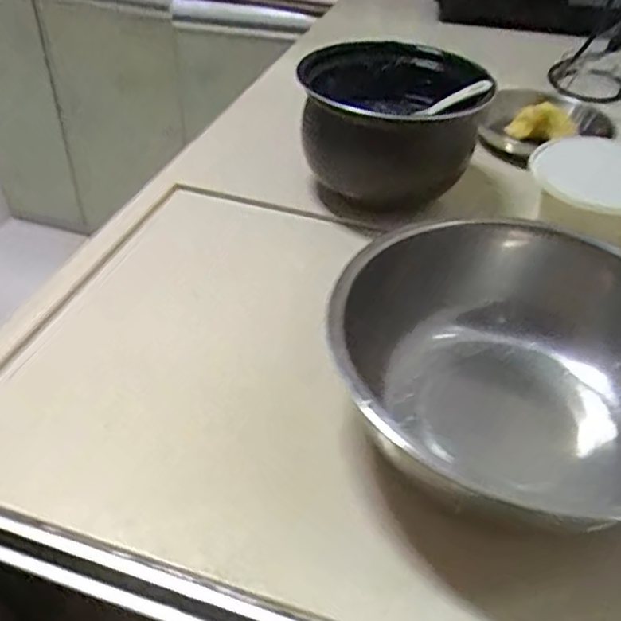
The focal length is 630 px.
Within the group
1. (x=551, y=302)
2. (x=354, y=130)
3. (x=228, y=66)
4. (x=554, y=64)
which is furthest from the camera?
(x=228, y=66)

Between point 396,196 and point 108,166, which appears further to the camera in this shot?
point 108,166

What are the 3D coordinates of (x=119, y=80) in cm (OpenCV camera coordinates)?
(-52.2, -62.8, 171.4)

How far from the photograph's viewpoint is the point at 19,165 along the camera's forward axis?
2.008m

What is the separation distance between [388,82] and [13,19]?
1.472 metres

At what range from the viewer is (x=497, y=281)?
52.6 cm

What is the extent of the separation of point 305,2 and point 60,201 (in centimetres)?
104.9

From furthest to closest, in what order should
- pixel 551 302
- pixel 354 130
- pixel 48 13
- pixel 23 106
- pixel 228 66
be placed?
pixel 23 106 → pixel 48 13 → pixel 228 66 → pixel 354 130 → pixel 551 302

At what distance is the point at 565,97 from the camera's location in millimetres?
951

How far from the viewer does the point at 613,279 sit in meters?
0.500

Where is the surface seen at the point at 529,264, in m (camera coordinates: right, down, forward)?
(0.180, -0.038, 0.516)

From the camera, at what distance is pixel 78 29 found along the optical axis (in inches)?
66.98

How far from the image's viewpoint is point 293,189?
155.5 centimetres

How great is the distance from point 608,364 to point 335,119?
13.79 inches

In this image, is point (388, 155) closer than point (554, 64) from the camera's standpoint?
Yes

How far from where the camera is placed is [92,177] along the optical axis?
6.259 ft

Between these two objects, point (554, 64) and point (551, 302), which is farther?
point (554, 64)

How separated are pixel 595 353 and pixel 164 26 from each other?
1448 millimetres

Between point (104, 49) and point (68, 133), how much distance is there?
288mm

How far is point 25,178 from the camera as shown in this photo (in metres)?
2.026

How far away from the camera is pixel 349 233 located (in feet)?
2.238

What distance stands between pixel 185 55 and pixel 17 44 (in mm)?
562

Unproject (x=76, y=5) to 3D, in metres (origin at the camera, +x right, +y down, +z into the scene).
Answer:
(-0.631, -0.820, 1.694)
